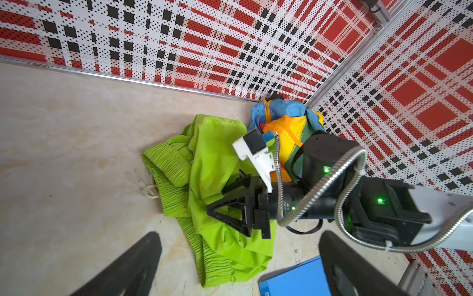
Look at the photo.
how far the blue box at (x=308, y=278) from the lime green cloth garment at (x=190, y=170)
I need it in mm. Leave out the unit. 349
